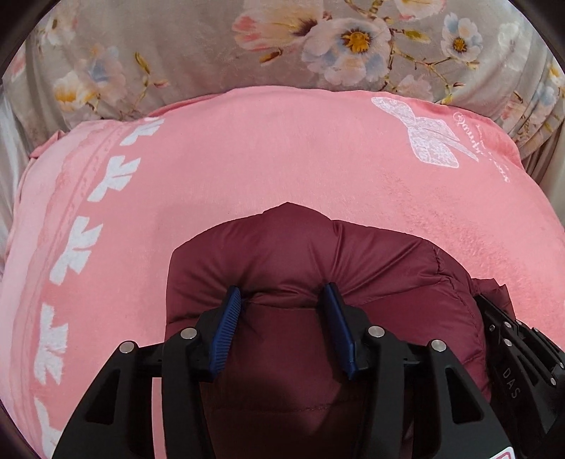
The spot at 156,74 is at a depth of 13 inches.
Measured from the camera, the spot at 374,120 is 14 inches away.
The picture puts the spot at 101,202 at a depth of 10 inches.
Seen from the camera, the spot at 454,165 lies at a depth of 11 inches.
